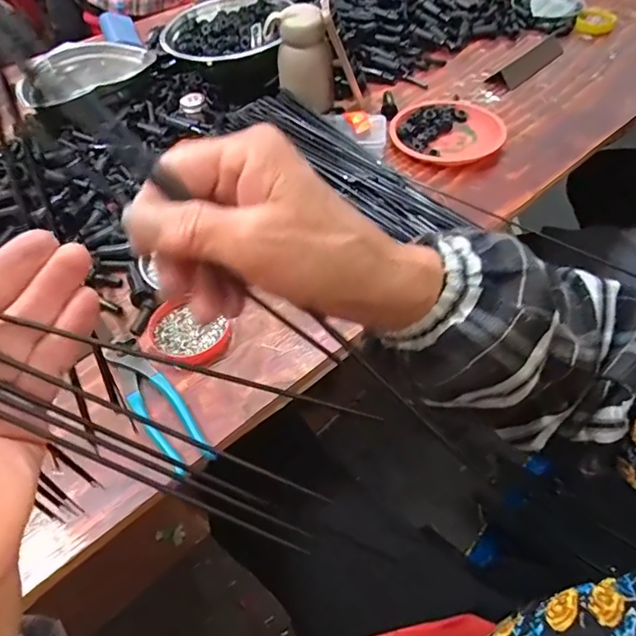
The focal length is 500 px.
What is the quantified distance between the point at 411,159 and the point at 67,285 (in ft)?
1.861

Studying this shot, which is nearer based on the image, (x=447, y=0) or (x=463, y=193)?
(x=463, y=193)

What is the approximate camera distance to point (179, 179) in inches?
8.71

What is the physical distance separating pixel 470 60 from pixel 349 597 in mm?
866

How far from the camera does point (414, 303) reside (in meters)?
0.238

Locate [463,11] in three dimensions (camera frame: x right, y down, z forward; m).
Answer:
(0.277, -0.586, 0.962)

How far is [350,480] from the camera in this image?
0.572m

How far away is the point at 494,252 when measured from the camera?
0.247 meters

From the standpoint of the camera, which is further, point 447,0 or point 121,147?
point 447,0

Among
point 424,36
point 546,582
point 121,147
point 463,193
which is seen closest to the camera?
point 463,193

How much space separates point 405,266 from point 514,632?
19.3 centimetres

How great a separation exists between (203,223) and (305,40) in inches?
23.22

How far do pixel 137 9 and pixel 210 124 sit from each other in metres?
1.375

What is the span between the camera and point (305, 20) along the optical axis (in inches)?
26.64

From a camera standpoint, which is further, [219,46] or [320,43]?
[219,46]

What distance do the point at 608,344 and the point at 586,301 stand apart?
0.090 ft

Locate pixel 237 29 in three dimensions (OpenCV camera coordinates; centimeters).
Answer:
(-13.4, -48.3, 84.3)

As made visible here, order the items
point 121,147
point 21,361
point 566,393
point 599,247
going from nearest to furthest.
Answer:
1. point 21,361
2. point 566,393
3. point 121,147
4. point 599,247

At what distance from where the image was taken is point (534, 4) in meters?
1.017

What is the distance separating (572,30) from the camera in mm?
945

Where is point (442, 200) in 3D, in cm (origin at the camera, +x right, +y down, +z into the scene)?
(14.6, -13.7, 58.9)

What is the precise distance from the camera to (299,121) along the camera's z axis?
697 millimetres

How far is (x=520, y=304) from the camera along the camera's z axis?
236mm
